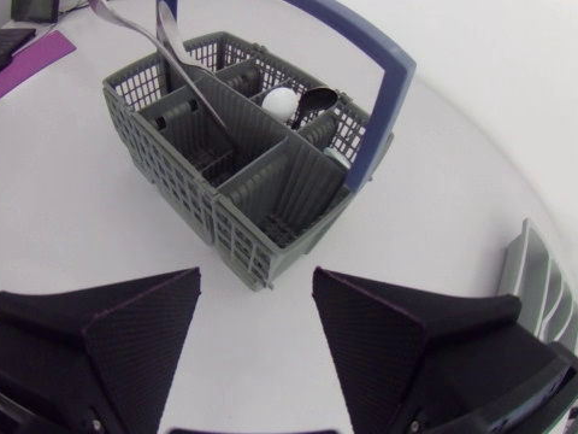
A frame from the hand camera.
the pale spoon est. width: 23 mm
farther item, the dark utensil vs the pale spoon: The dark utensil
